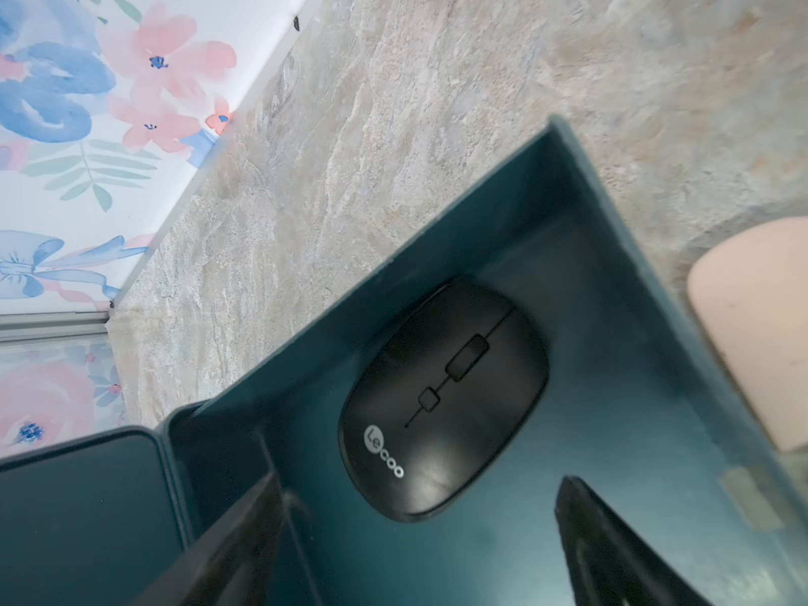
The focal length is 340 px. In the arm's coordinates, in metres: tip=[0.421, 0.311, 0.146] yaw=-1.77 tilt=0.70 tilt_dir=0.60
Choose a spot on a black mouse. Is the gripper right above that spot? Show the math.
Black mouse: pixel (443, 396)
Going straight down, the gripper lands at: (477, 452)
Error right in the picture ≈ -0.013 m
Error up in the picture ≈ 0.018 m
Picture right, in the arm's axes = (cos(yaw), sin(yaw)) = (cos(-1.77), sin(-1.77)) = (-0.198, -0.980)
Picture up, in the arm's axes = (-sin(yaw), cos(yaw)) = (0.980, -0.198)
Move = error right · picture right + error up · picture up = -0.013 · (-0.198, -0.980) + 0.018 · (0.980, -0.198) = (0.020, 0.009) m
Goal = tip + move = (0.421, 0.311) + (0.020, 0.009) = (0.441, 0.320) m
Distance to move = √(0.020² + 0.009²) = 0.022 m
Lined up (within 0.02 m)? 0.022 ≥ 0.02, so no
